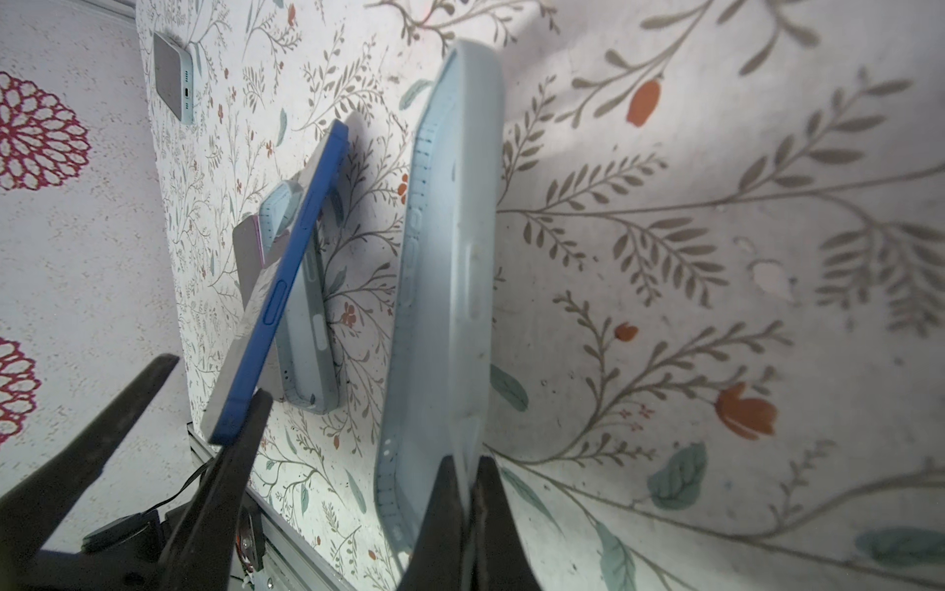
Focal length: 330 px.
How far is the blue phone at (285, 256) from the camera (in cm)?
13.8
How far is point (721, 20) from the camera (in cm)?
7.9
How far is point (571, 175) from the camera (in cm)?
10.6
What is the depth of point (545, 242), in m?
0.114
